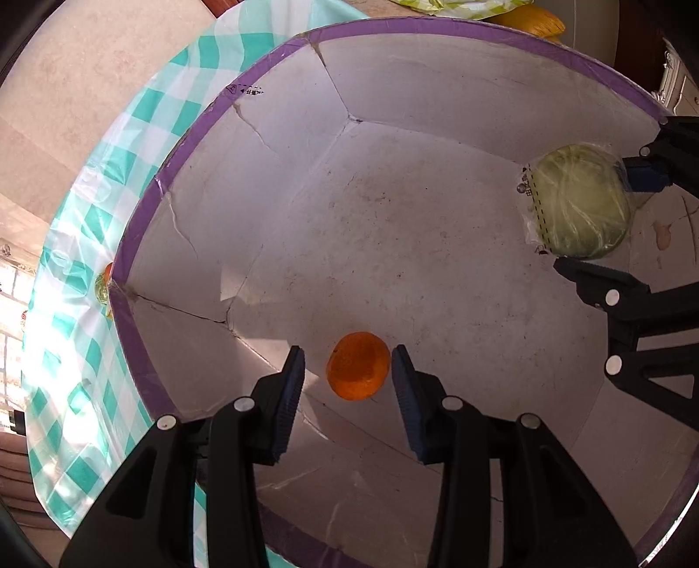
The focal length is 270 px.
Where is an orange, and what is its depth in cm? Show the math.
Position in the image: (360, 361)
Endpoints: (342, 398), (374, 335)
Size in the image = √((374 - 342)² + (398 - 335)²) = 71 px
Actual size ≈ 3.8 cm
Distance from the camera = focal length × actual size / size in the image = 270 × 3.8 / 71 = 14.5 cm
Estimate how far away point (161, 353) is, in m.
0.110
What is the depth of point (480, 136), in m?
0.177
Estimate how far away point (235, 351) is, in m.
0.182
